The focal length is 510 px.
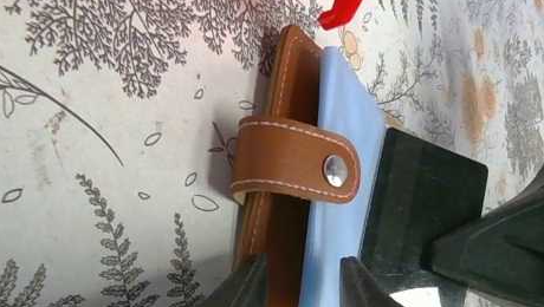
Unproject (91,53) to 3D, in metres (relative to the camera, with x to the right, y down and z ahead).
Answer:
(-0.041, -0.022, 0.122)

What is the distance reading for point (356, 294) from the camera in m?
0.10

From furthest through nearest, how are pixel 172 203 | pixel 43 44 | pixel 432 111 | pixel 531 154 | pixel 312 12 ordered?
1. pixel 531 154
2. pixel 432 111
3. pixel 312 12
4. pixel 172 203
5. pixel 43 44

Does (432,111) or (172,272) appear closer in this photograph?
(172,272)

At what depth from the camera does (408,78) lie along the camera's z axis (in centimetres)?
25.6

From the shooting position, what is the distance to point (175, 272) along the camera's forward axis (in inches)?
5.21

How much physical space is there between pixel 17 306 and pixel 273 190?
0.07 meters

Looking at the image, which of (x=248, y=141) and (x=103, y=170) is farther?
(x=248, y=141)

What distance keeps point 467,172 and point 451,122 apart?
8.2 cm

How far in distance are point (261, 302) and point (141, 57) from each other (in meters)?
0.07

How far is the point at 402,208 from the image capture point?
8.02 inches

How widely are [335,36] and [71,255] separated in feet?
0.44

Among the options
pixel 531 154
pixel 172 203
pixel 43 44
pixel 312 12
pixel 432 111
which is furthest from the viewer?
pixel 531 154

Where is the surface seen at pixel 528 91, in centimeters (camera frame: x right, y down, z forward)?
(23.7, -5.7, 45.8)

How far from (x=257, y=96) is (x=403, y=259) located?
9.1 cm

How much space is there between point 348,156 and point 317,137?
0.55 inches

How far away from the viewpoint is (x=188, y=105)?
143mm

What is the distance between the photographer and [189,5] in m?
0.15

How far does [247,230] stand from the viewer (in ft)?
0.49

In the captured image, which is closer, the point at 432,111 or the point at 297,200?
the point at 297,200

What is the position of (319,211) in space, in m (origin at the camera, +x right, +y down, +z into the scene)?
(0.015, 0.018, 0.156)

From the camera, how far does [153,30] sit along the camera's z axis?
137 mm

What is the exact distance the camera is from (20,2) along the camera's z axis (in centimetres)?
11.1
